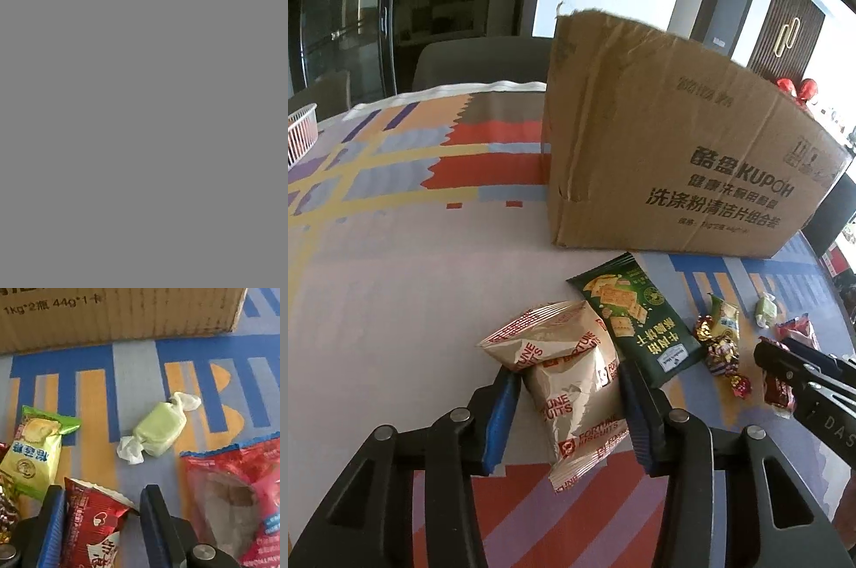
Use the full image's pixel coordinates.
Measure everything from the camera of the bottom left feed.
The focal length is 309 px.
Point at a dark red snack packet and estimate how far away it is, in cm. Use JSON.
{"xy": [91, 554], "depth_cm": 10.3}
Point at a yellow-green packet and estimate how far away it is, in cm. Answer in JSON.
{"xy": [36, 459], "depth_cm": 13.4}
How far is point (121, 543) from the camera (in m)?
0.122
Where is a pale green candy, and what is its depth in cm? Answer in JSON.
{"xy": [159, 437], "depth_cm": 13.4}
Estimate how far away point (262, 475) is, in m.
0.114
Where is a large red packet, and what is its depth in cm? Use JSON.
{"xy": [254, 497], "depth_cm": 10.9}
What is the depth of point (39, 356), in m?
0.179
